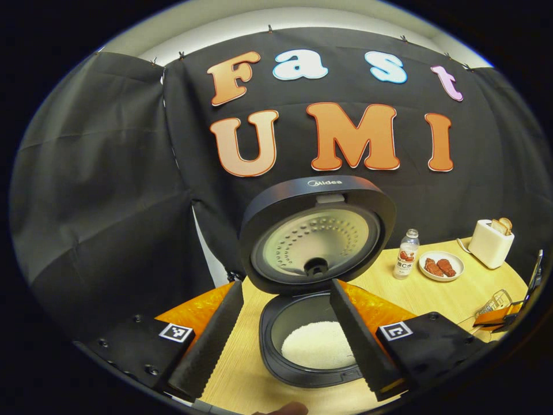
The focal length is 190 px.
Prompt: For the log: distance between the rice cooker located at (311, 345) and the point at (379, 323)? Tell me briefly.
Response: They're about 31.8 cm apart.

